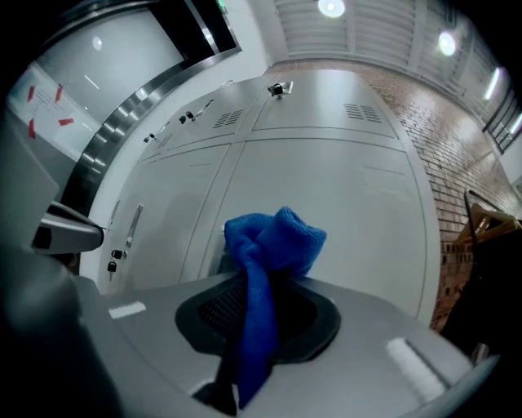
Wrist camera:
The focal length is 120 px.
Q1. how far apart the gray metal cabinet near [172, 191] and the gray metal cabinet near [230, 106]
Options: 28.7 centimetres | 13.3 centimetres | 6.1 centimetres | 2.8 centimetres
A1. 28.7 centimetres

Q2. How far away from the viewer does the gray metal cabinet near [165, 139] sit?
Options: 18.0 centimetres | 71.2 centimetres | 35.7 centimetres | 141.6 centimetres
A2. 35.7 centimetres

